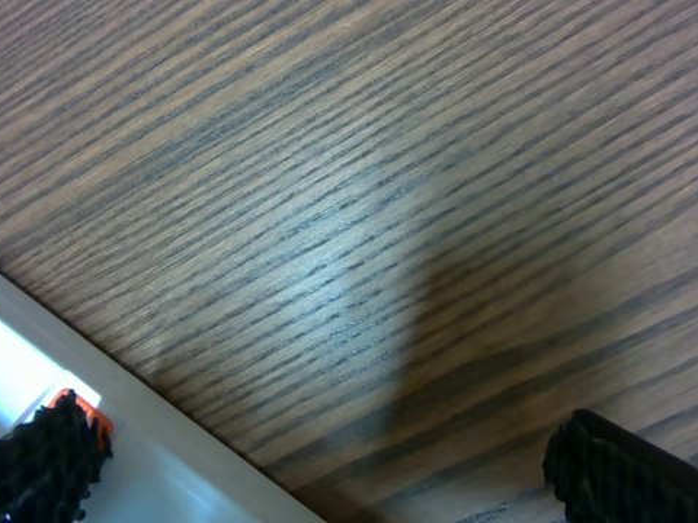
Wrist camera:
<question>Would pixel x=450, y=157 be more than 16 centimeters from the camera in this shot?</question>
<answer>No.</answer>
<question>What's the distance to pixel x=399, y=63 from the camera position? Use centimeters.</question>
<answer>11.6 centimeters.</answer>
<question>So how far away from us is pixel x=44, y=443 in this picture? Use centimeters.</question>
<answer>7.6 centimeters.</answer>
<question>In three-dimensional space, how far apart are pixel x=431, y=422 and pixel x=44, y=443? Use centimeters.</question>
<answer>7.8 centimeters.</answer>
